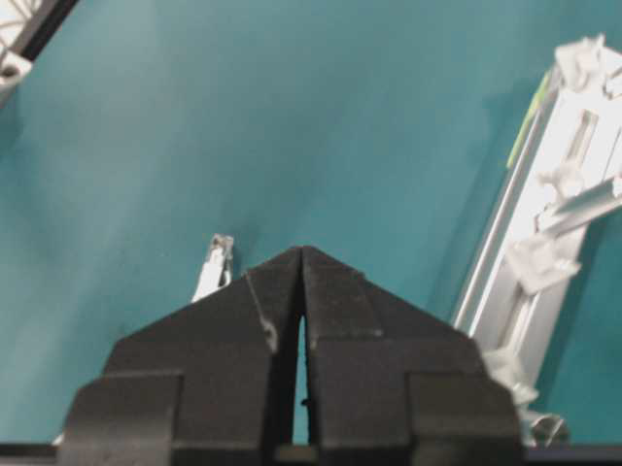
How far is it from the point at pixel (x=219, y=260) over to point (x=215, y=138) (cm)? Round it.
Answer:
About 6 cm.
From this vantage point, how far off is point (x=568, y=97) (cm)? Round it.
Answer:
About 26 cm.
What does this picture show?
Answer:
It shows a dark two-fingered gripper above a teal surface, with a small silvery and white object near it and a pale, rail-like assembly on the right.
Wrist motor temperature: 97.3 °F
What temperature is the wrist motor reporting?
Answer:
97.3 °F
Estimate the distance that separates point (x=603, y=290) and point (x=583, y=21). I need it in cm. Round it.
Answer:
About 14 cm.
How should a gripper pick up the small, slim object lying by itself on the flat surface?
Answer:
Close the fingers gently around its sides and lift it straight up so it doesn't roll or slip.
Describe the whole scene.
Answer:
A dark gripper reaches in from the bottom edge over a plain teal surface. A small pale object with a shiny end lies just beyond its left finger, and a long metallic and white structure runs diagonally along the right side. Part of a dark and whitish object is also visible in the top left corner.
